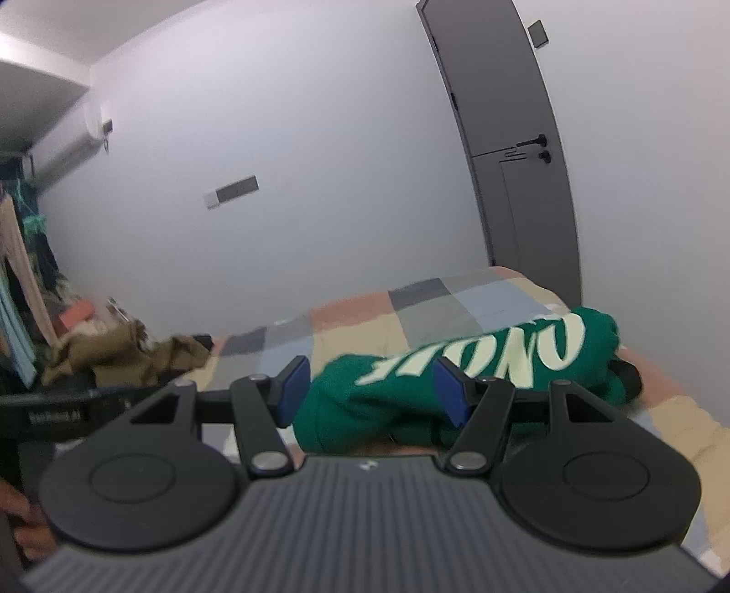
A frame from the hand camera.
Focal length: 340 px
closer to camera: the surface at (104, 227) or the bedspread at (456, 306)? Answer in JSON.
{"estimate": "bedspread at (456, 306)"}
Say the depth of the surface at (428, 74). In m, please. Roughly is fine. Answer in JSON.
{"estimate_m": 1.7}
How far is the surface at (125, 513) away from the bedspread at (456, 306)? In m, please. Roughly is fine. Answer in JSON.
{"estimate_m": 0.7}
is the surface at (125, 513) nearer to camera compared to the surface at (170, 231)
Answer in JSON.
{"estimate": true}
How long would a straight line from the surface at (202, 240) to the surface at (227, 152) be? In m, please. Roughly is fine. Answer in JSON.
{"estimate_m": 0.5}
